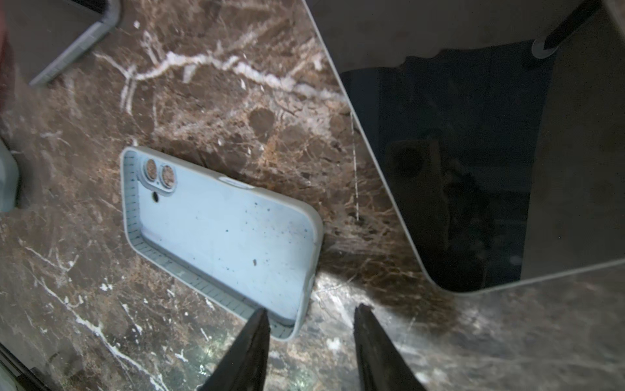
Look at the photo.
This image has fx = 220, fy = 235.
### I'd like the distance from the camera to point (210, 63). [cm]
12.3 cm

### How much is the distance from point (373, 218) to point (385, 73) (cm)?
5.6 cm

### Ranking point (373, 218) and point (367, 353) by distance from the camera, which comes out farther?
point (373, 218)

